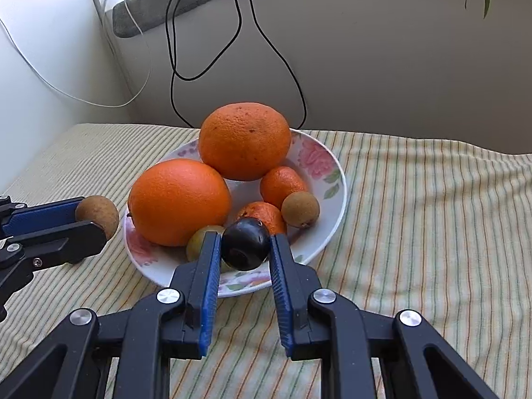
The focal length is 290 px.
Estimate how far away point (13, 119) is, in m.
0.409
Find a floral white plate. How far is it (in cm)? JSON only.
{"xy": [326, 173], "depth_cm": 21.7}
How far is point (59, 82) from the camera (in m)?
0.490
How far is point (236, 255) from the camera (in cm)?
11.6
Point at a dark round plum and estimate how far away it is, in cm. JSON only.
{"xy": [246, 250], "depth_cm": 11.4}
